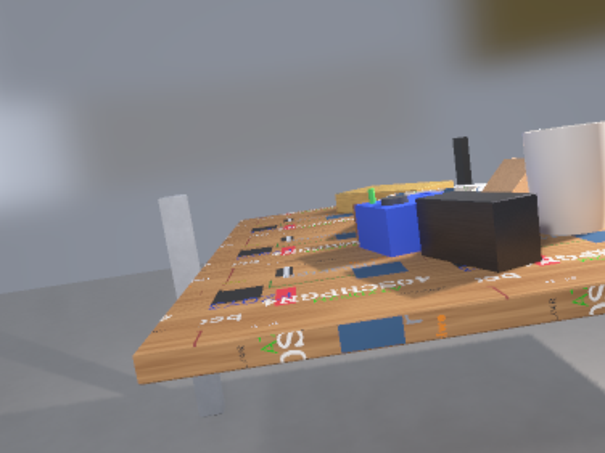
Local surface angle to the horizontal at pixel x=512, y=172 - 46 deg
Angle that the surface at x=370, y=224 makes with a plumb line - 0 deg
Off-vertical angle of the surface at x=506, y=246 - 0 deg
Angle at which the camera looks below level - 8 deg
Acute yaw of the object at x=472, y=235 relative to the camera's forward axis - 20 deg
